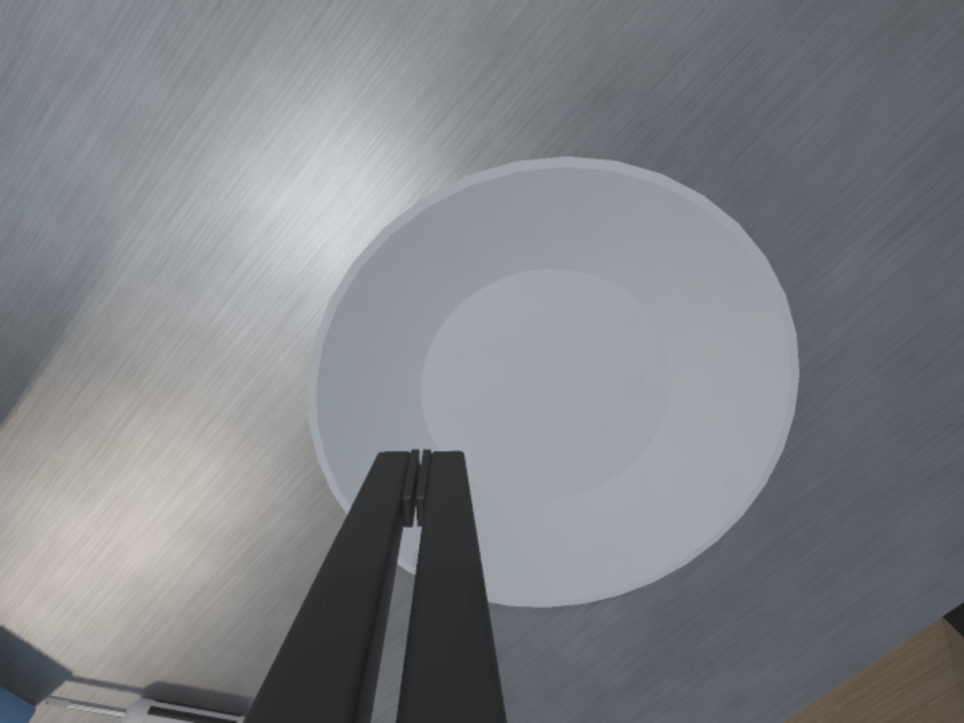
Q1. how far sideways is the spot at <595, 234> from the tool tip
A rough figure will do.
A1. Right by 2 inches.

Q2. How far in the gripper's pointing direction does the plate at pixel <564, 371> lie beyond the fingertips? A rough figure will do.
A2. 4 inches.

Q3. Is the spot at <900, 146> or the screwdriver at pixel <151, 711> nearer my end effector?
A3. The spot at <900, 146>.

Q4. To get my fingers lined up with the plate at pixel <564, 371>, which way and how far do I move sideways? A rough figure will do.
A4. Right by 2 inches.

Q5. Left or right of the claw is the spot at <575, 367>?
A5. Right.

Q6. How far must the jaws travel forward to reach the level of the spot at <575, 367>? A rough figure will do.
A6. 4 inches.

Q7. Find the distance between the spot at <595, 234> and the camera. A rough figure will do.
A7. 7 inches.

